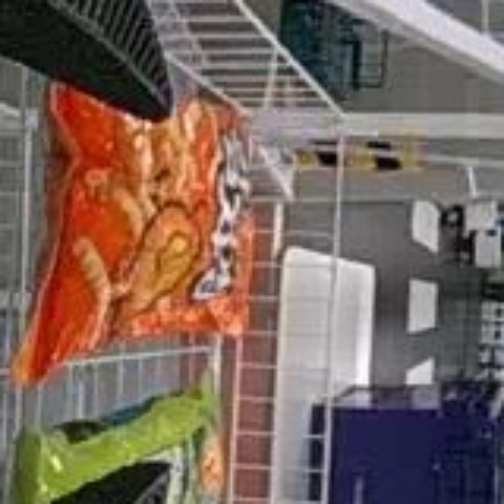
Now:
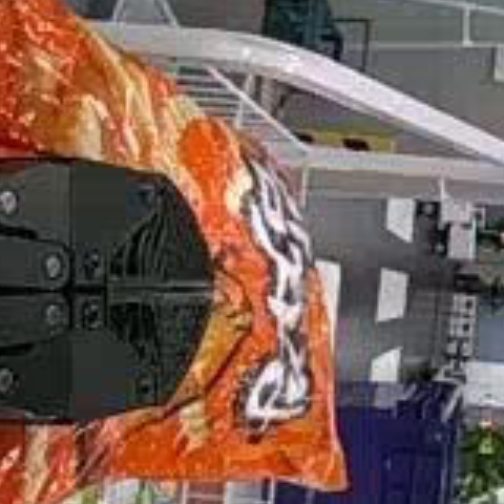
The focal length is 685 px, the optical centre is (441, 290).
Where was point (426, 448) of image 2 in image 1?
[477, 449]
